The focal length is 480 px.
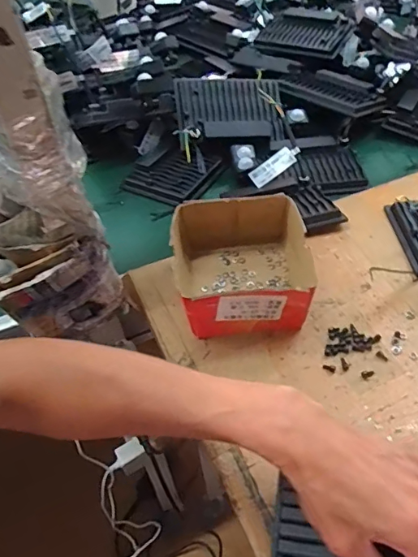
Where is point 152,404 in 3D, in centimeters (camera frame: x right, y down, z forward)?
(-4.0, 8.9, 34.6)

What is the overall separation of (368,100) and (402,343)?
0.509m

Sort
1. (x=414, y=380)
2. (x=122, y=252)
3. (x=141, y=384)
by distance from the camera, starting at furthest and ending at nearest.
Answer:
(x=122, y=252), (x=414, y=380), (x=141, y=384)

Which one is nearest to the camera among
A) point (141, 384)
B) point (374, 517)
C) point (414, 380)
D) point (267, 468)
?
point (374, 517)

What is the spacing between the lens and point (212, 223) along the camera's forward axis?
22.27 inches

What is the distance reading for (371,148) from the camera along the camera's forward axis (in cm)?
83.5

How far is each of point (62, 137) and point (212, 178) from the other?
14.92 inches

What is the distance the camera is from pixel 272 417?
1.051ft

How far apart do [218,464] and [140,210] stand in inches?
17.12

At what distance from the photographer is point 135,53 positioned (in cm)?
85.1

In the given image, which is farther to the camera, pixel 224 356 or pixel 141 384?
pixel 224 356

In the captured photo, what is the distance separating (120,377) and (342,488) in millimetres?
169

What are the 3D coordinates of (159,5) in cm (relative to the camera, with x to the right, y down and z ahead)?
(-13.3, -73.9, 129.6)

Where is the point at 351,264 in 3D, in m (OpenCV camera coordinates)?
(0.181, -0.018, 0.601)

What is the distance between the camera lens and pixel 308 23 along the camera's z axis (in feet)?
3.332

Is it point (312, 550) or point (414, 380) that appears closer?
point (312, 550)

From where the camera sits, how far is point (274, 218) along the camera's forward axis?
57.3 centimetres

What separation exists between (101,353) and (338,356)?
0.857 ft

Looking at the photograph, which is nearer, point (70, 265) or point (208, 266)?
point (70, 265)

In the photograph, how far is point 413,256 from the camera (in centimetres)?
58.7

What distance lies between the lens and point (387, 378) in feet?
1.610

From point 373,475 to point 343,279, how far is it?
31.5 cm

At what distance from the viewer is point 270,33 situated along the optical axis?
102.4 cm
